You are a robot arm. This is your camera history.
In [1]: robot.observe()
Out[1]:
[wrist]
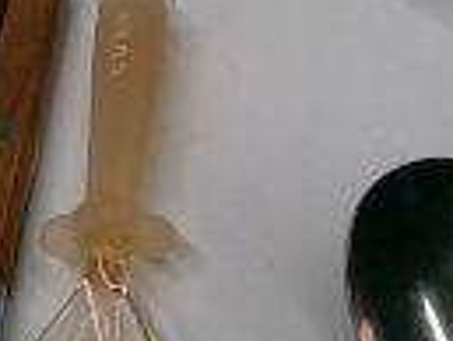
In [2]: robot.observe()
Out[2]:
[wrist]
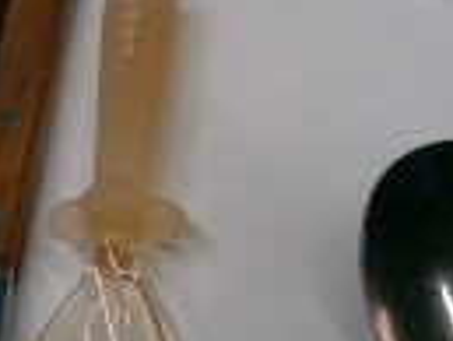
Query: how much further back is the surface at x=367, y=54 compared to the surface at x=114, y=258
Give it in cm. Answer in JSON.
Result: {"answer_cm": 3.9}
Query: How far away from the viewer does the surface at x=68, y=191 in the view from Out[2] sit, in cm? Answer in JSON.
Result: {"answer_cm": 16.3}
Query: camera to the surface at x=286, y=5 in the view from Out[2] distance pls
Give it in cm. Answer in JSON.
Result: {"answer_cm": 19.6}
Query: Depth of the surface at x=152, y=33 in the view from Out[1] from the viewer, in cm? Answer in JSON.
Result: {"answer_cm": 18.2}
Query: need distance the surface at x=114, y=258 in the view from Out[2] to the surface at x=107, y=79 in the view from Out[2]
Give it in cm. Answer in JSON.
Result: {"answer_cm": 4.6}
